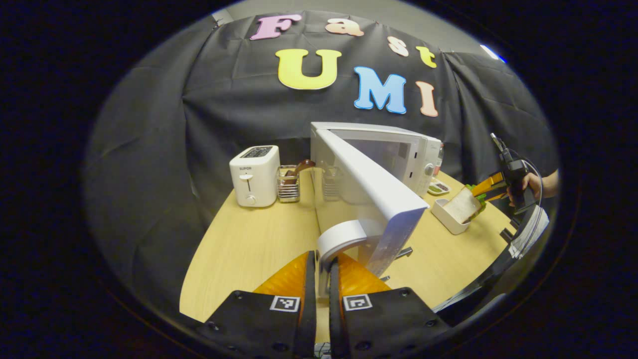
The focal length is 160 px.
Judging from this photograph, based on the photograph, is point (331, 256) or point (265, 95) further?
point (265, 95)

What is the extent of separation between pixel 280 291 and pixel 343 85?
92.5cm

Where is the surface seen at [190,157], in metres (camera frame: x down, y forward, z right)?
(-0.158, 0.658, -0.706)

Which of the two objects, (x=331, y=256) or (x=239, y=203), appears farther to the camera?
(x=239, y=203)

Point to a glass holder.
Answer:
[288, 183]

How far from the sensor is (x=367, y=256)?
11.8 centimetres

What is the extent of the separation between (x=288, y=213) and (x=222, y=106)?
0.665 metres

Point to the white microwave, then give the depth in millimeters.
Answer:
(398, 149), 563 millimeters

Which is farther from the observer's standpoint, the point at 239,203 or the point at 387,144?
the point at 387,144

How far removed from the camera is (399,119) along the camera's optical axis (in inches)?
33.25

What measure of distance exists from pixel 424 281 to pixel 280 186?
52.8 cm

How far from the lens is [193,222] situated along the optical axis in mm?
640

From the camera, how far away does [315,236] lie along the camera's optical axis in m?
0.402

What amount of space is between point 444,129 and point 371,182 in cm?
127.9

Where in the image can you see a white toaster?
(254, 174)

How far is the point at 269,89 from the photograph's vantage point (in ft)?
2.036

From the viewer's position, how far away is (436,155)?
467 millimetres

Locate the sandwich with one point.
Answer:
(462,204)

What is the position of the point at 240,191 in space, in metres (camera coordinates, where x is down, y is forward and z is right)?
(0.032, 0.451, -0.239)

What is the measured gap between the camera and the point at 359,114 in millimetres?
787

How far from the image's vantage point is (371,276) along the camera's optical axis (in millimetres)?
95
